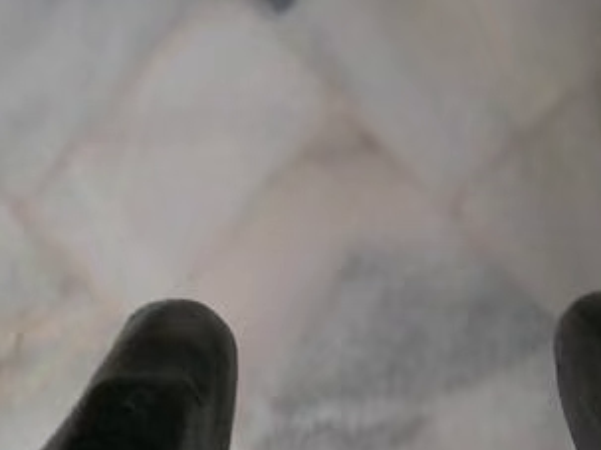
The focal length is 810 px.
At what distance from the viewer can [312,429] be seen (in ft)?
2.077

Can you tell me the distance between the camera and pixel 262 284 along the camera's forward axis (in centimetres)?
65.7

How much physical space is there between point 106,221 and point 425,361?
283 mm

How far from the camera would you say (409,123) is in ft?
2.211

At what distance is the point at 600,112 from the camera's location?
670mm

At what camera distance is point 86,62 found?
701 mm

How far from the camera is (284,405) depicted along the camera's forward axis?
2.093ft

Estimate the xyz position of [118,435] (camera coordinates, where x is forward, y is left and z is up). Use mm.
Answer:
(66, 15, -17)

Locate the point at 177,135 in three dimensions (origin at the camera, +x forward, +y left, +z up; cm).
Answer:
(68.4, 10.0, 7.2)

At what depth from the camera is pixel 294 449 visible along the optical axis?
0.631 meters

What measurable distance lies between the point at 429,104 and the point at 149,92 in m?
0.231

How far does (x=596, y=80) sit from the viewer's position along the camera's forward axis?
67.6 cm

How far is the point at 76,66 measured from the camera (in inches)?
27.61

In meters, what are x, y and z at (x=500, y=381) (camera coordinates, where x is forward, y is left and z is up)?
(0.631, -0.159, -0.125)

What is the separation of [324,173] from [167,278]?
0.502 ft

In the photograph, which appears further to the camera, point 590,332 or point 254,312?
point 254,312

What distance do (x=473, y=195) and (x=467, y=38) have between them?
13.3cm

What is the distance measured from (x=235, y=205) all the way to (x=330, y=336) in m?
0.132

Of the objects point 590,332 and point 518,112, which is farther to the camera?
point 518,112

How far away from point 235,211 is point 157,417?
1.980 ft

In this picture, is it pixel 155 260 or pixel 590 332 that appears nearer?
pixel 590 332
